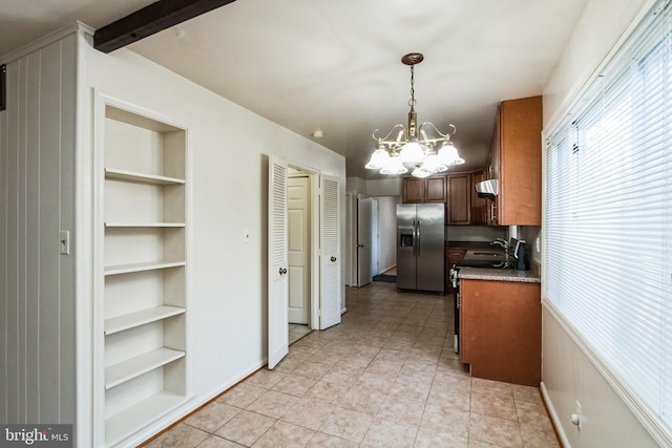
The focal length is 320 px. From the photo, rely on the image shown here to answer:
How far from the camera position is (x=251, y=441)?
2.02 meters

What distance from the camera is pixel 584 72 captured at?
158 centimetres

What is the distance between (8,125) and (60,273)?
1.03 meters

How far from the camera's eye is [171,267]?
2.21 meters

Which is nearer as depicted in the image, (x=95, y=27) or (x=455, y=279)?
(x=95, y=27)

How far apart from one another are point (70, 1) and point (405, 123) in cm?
271

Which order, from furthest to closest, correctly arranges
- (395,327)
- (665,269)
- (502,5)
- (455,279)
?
(395,327) > (455,279) > (502,5) > (665,269)

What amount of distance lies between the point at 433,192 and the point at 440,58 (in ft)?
15.1

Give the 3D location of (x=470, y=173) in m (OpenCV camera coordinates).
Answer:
(2.55, -0.95, 6.13)

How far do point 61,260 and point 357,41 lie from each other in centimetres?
201

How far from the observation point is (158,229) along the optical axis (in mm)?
2295

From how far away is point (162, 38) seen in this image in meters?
1.84

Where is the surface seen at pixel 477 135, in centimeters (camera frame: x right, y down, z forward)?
(166, -104, 380)

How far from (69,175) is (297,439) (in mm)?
2007

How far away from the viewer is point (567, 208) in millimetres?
1952

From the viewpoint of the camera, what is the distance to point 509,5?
1.55m

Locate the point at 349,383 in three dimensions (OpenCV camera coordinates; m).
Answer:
(0.11, 1.36, 2.77)

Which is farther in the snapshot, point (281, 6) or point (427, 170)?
point (427, 170)

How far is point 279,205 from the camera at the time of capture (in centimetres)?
322

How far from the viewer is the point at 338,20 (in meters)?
1.66

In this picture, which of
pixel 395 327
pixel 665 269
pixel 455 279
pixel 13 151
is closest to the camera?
pixel 665 269

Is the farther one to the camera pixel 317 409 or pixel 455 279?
pixel 455 279

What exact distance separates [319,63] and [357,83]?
387 mm
